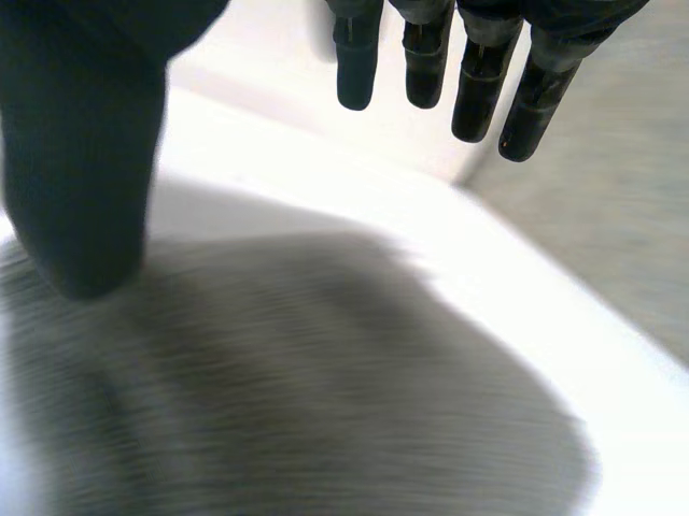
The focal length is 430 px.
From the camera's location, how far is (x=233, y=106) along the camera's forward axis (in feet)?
2.082

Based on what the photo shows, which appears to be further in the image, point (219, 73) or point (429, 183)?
point (429, 183)

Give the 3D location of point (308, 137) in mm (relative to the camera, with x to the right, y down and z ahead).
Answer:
(-54, -198, 716)

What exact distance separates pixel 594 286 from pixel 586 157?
0.220 m

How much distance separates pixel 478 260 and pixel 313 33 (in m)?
0.411

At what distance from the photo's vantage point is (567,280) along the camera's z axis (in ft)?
2.262

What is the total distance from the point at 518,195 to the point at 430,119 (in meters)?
0.223

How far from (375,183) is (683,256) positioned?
452 millimetres

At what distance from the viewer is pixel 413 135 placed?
80.0 cm

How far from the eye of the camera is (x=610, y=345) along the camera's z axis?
545 millimetres

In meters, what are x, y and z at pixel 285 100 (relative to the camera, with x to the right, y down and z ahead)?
(-0.086, -0.242, 0.663)

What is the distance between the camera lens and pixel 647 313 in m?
0.612

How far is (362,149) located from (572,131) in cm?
37.1

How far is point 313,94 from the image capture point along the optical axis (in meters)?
0.675

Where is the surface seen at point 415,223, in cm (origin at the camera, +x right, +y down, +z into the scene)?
(11.1, -4.7, 63.8)

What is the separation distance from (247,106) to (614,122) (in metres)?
0.589

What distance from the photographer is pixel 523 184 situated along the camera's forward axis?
805 millimetres

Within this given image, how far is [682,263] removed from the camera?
588 mm

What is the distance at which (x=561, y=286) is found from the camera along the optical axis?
25.79 inches
